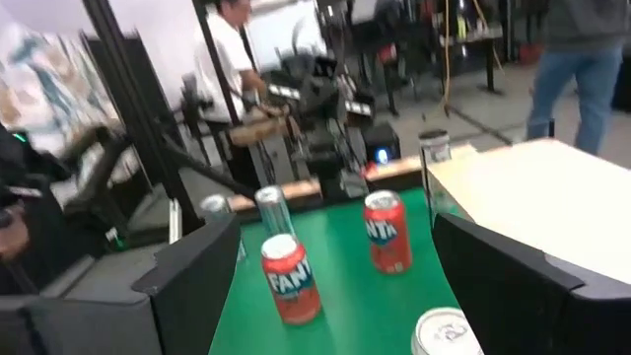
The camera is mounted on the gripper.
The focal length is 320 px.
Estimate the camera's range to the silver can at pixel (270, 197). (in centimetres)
Approx. 42.3 centimetres.

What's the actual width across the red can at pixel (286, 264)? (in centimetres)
Approx. 5.5 centimetres.

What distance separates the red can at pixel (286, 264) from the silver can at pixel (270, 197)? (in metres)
Approx. 0.091 metres.

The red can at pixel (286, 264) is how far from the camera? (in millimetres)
Approx. 381 millimetres.

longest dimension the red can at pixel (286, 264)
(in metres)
Approx. 0.116 metres.

